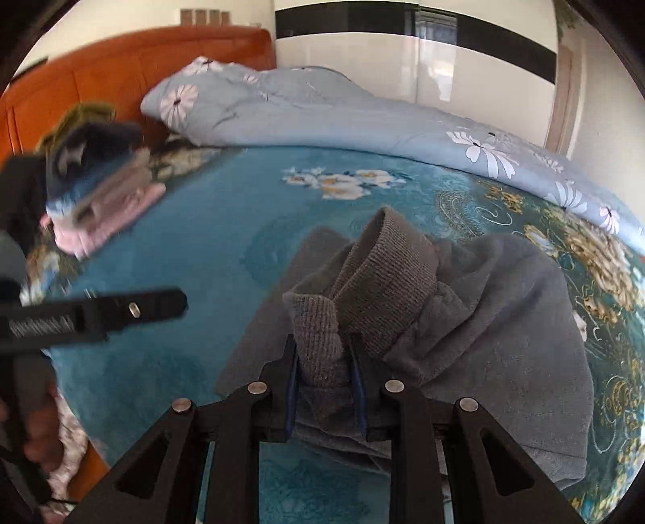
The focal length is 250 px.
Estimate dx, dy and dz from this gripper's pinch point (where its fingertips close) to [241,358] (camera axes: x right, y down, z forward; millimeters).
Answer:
(-54, 17, 23)

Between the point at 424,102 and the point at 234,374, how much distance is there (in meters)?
1.852

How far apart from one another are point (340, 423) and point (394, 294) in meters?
0.066

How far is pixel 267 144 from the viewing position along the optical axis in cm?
58.1

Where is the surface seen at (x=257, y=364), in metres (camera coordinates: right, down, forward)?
(-0.040, 0.054, 0.144)

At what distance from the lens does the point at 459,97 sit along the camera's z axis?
1135mm

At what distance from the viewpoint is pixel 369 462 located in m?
0.123

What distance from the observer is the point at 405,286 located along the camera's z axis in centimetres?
11.2

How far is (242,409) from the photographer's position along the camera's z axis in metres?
0.063

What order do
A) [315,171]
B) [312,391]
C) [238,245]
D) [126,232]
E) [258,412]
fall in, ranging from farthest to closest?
[315,171] → [126,232] → [238,245] → [312,391] → [258,412]

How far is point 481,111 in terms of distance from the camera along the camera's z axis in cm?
113.0

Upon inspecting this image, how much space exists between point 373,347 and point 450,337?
0.040 m

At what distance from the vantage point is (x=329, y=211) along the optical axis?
34.2cm

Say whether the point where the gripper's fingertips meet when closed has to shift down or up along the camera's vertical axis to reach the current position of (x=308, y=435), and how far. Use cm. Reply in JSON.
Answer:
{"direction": "down", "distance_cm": 4.9}

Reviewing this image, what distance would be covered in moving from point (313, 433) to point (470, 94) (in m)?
1.912

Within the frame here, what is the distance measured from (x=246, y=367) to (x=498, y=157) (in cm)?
63.5

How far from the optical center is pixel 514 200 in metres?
0.384

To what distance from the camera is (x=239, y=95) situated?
2.180ft

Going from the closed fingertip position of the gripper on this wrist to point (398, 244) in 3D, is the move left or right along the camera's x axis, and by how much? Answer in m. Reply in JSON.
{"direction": "right", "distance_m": 0.036}

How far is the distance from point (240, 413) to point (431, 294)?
0.319ft

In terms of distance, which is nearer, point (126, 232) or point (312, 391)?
point (312, 391)

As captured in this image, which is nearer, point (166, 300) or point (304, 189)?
point (166, 300)

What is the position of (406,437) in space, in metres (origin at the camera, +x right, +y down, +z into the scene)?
(0.022, 0.041, 0.051)

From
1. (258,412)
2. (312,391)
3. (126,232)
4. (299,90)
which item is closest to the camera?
(258,412)

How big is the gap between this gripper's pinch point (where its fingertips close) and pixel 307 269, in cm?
8.5

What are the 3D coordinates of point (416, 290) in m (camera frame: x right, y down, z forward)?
(0.045, 0.006, 0.112)

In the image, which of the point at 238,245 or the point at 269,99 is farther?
the point at 269,99
